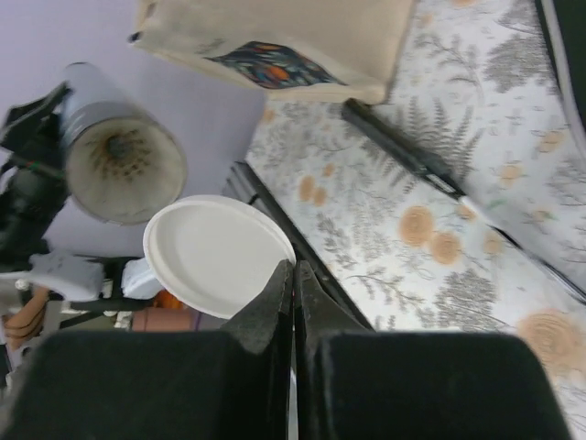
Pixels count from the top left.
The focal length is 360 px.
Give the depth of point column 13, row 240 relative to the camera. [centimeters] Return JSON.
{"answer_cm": 39.4}
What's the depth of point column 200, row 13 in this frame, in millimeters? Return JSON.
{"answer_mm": 322}
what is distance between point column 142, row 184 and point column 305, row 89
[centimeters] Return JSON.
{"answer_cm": 39.2}
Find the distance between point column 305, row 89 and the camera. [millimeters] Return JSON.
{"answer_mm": 552}
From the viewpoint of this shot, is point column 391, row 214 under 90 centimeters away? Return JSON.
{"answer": true}
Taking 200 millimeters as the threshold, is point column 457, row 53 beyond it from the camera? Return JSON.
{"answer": true}
